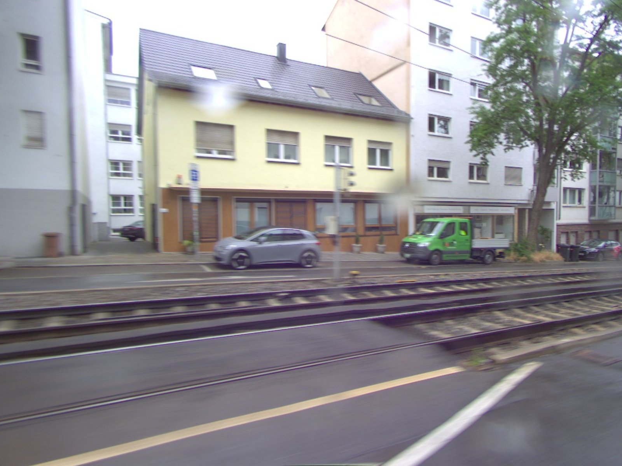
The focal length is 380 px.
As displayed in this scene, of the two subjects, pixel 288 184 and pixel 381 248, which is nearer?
pixel 288 184

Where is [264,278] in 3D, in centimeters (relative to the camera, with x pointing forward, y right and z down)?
(1028, -122, 117)

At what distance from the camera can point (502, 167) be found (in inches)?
1051

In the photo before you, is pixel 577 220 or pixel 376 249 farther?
pixel 577 220

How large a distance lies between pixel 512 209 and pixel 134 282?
88.1 feet

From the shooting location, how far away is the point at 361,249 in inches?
834

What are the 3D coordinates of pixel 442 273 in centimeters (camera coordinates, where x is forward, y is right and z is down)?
(1296, 453, 133)

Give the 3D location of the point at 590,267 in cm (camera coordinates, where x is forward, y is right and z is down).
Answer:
(1685, 1274, 150)

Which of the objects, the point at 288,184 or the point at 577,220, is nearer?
the point at 288,184

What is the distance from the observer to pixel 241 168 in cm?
1861

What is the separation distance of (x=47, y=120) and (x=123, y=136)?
2423cm

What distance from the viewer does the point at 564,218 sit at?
3099 centimetres

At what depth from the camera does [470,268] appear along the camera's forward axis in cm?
1558

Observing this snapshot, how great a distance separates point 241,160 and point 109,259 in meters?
7.47

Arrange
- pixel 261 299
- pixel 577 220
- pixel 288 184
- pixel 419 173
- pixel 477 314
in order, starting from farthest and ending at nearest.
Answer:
pixel 577 220 > pixel 419 173 > pixel 288 184 > pixel 261 299 > pixel 477 314

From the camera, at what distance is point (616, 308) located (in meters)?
7.61

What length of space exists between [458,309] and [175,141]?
561 inches

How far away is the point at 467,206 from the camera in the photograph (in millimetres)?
25359

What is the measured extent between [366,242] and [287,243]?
8.26 m

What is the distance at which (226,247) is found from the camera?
13891mm

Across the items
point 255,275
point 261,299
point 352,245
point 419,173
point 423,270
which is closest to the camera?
point 261,299

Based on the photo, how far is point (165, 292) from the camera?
868 centimetres

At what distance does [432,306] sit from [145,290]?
609 cm
